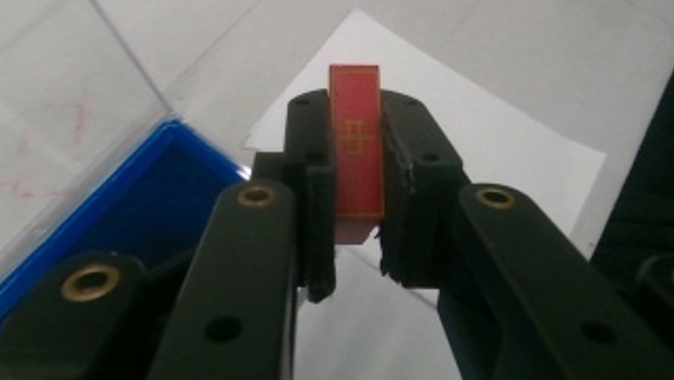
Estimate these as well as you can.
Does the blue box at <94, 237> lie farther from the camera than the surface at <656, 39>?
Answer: No
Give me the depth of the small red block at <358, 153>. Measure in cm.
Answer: 10.6 centimetres
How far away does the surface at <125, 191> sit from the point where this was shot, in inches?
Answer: 6.9 inches
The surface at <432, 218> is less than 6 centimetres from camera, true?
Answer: No
